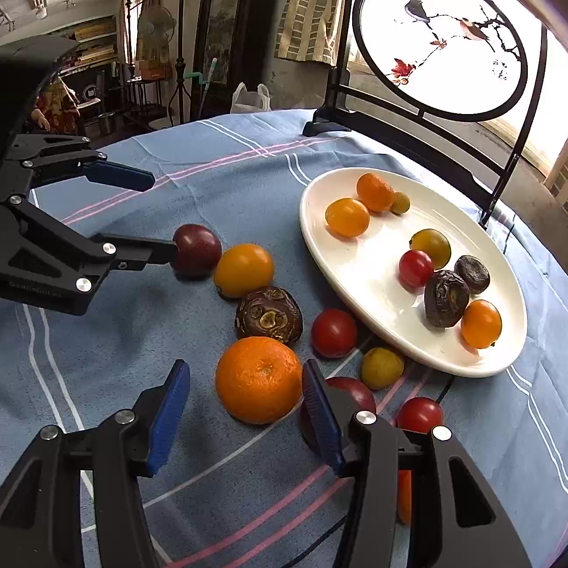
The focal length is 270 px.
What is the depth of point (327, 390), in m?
0.09
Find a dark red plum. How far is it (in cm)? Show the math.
Pixel: (197, 250)
Opposite edges: (194, 280), (199, 224)
Span in the image = √((199 - 194)² + (280 - 224)²) = 56 px
Physical span ≈ 4.0 cm
Depth = focal length · physical span / span in the image = 270 · 4.0 / 56 = 19.3 cm
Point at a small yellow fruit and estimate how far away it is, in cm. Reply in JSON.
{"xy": [382, 368], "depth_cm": 14.0}
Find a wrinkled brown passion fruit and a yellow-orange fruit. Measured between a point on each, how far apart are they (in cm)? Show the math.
Wrinkled brown passion fruit: pixel (269, 316), depth ≈ 15.8 cm
Yellow-orange fruit: pixel (243, 270), depth ≈ 16.9 cm
Offset across the image ≈ 3.2 cm
Depth offset = 16.9 - 15.8 = 1.1 cm
Distance = √(offset across the image² + depth offset²) = √(3.2² + 1.1²) = 3.4 cm
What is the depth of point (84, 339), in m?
0.16
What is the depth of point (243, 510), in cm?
10.6
